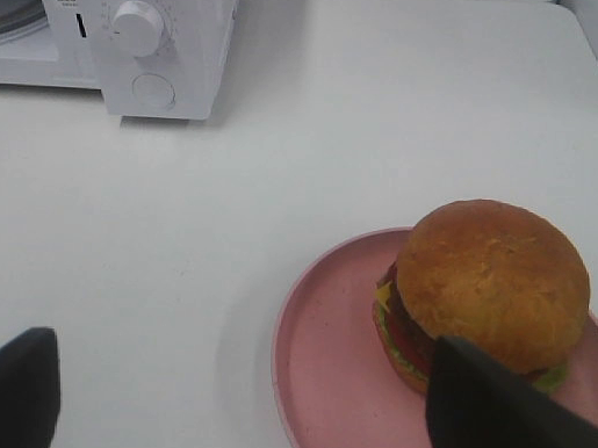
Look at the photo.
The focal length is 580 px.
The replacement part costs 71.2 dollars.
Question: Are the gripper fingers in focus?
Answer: No, the dark fingers at the bottom edge look blurry.

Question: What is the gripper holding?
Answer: The gripper is open and doesn't appear to be holding anything.

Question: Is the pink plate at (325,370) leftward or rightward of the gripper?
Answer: right

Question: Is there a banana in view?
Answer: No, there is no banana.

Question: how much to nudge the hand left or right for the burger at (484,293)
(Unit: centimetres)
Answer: right: 11.1 cm

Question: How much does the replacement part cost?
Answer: The replacement part costs 71.2 dollars.

